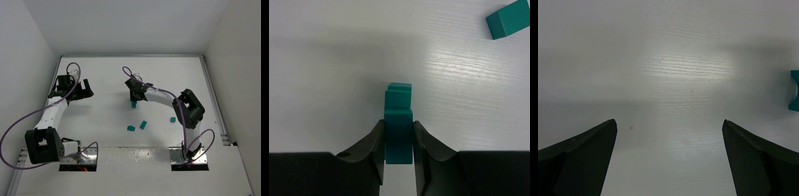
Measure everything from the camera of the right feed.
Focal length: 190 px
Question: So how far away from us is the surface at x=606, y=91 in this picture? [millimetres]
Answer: 253

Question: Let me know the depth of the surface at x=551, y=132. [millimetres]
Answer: 242

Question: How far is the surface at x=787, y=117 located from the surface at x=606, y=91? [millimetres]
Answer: 331

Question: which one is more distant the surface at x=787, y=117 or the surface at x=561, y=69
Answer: surface at x=787, y=117

